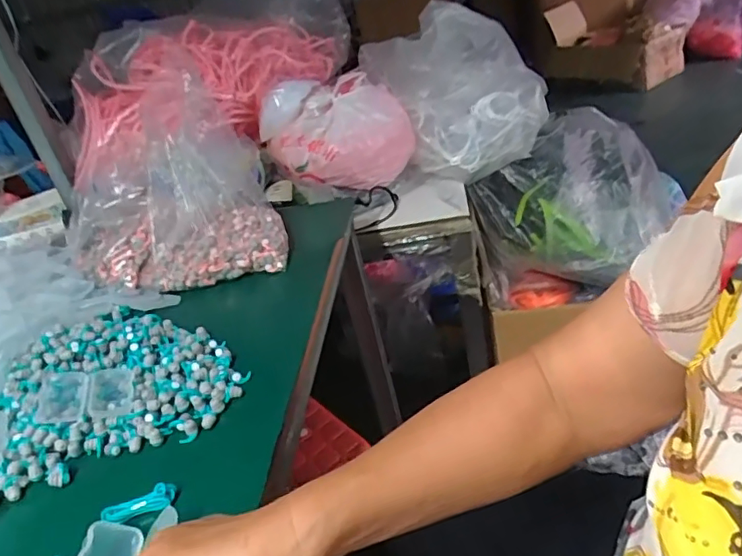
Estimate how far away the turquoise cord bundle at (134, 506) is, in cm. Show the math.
Opposite edges: (101, 520), (175, 486)
Real span ≈ 6.0 cm
Span in pixels = √((175 - 101)² + (520 - 486)²) = 81 px
Focal length ≈ 540 px
Depth = focal length · real span / span in pixels = 540 · 6.0 / 81 = 40.0 cm
